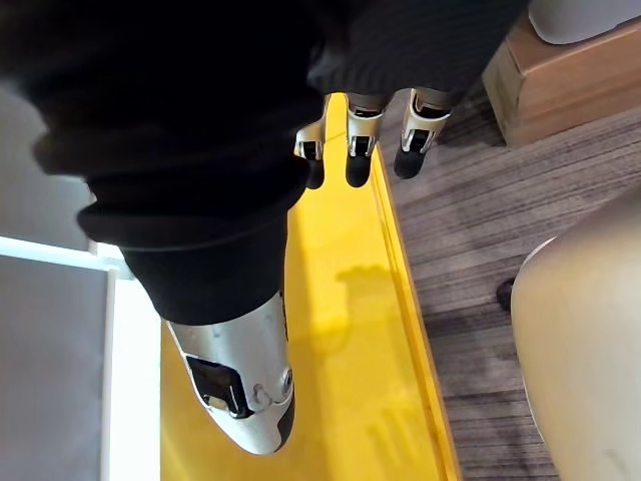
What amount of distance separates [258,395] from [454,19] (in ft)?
0.27

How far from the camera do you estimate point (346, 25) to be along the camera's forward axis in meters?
0.04

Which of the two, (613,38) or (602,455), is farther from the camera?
(613,38)

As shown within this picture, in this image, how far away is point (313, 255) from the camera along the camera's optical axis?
0.42 meters

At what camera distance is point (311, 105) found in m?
0.05

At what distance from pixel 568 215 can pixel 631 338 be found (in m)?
0.57

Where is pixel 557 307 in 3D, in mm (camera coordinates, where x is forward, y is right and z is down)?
(102, 83, 19)

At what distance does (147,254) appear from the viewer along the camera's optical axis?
50 millimetres

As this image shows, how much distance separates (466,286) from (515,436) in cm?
25.0

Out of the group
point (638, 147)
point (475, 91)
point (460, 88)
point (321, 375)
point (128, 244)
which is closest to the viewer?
point (128, 244)

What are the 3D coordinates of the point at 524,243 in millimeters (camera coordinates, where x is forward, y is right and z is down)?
(538, 376, -16)

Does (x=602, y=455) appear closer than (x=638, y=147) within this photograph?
Yes

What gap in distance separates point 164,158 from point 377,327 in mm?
348

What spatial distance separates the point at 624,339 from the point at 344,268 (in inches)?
12.50

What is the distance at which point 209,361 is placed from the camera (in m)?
0.06

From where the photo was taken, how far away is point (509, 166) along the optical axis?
0.58m

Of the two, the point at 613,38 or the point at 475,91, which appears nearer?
the point at 613,38

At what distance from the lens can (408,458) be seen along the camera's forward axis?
311mm

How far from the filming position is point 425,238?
613mm

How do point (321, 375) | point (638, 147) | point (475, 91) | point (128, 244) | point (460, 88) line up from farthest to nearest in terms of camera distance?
point (475, 91), point (638, 147), point (321, 375), point (460, 88), point (128, 244)

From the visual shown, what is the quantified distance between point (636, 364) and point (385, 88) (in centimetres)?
9.9

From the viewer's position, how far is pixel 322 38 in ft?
0.14

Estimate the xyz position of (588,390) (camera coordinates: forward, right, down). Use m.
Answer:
(0.093, 0.086, 0.043)
